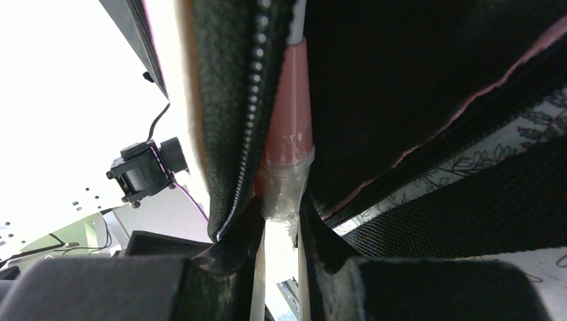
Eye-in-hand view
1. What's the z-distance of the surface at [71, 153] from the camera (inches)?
That's 29.2 inches.
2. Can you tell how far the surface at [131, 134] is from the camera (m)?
0.801 meters.
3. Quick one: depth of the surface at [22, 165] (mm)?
Maybe 693 millimeters.
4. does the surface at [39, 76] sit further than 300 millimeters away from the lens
Yes.
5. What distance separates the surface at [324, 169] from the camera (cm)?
Looks like 13.2 centimeters.
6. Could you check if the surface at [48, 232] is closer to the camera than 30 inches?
Yes.
